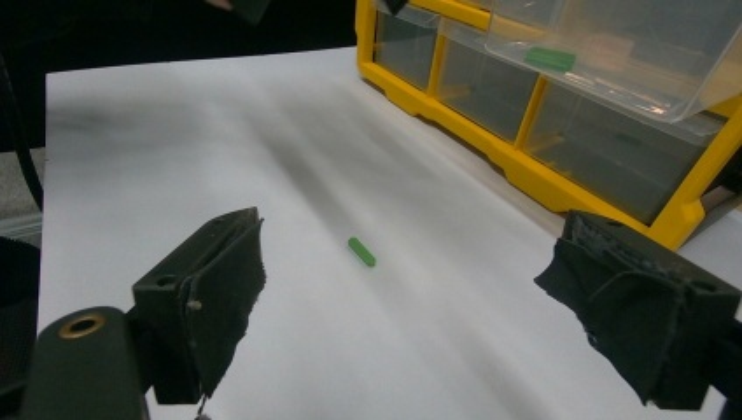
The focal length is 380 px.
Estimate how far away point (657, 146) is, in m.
0.24
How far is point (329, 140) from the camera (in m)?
0.37
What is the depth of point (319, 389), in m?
0.18
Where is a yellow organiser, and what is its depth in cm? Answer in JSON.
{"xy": [615, 163], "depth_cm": 26.4}
